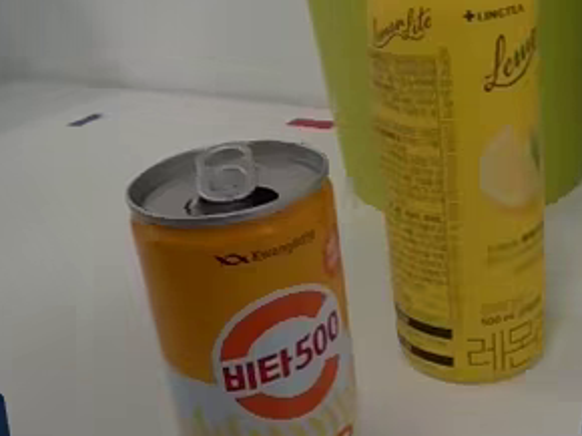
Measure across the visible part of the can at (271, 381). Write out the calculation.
True size ≈ 4.9 cm
Edges: (173, 398), (353, 368)
Apparent size = √((353 − 173)² + (398 − 368)²) = 182 px
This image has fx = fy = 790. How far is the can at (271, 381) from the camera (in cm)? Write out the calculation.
Distance = focal length × true size / apparent size = 790 × 4.9 / 182 = 21.3 cm
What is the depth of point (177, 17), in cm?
78.4
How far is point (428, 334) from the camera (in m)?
0.32
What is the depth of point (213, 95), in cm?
80.0
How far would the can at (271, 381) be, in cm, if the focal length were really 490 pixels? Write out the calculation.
Distance = focal length × true size / apparent size = 490 × 4.9 / 182 = 13.2 cm
